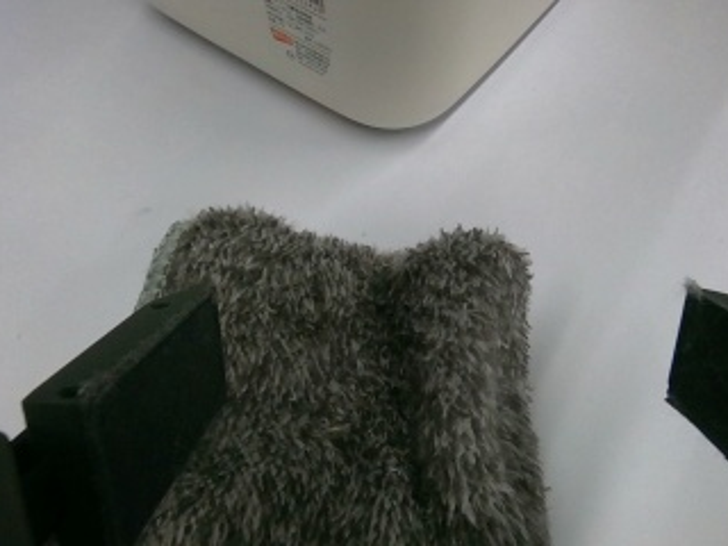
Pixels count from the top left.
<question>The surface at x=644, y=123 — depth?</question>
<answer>It's 8.1 inches away.</answer>
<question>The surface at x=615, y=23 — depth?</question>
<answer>It's 9.4 inches away.</answer>
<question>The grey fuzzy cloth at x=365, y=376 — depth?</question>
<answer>It's 5.7 inches away.</answer>
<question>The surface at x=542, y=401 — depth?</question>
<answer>It's 6.0 inches away.</answer>
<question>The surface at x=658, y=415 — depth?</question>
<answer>It's 5.9 inches away.</answer>
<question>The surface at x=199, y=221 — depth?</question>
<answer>It's 5.6 inches away.</answer>
